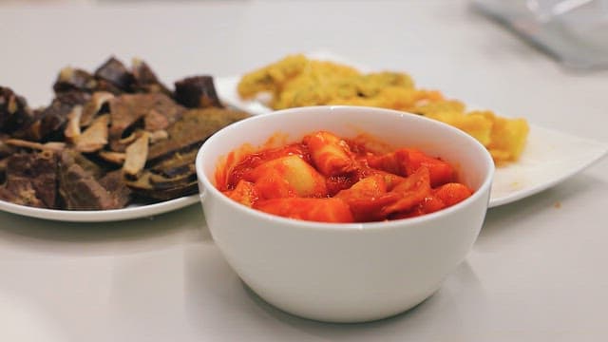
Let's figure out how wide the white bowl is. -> Approximately 12.9 centimeters
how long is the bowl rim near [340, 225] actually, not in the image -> Approximately 14.1 centimeters
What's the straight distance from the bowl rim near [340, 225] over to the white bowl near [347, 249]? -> Approximately 1.2 centimeters
